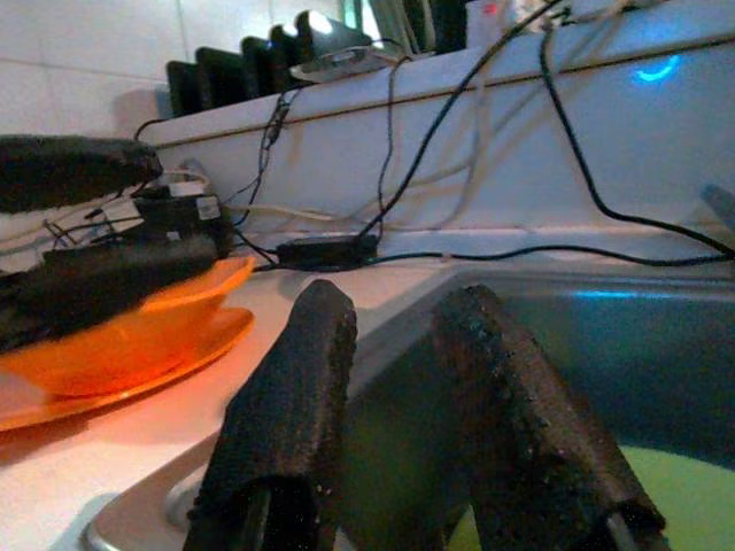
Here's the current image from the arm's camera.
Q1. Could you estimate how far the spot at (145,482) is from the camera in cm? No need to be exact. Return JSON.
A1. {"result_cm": 20}

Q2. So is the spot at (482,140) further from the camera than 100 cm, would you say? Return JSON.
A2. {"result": false}

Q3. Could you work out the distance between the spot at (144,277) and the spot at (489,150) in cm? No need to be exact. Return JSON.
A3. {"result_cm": 43}

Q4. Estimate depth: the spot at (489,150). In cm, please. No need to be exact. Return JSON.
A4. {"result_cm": 50}

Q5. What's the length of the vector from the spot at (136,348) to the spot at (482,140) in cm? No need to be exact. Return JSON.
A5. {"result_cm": 39}

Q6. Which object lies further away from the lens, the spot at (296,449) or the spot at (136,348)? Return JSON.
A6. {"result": "spot at (136,348)"}

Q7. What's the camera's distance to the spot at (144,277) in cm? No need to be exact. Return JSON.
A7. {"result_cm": 14}

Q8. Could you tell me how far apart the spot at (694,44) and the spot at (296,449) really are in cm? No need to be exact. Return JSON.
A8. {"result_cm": 49}

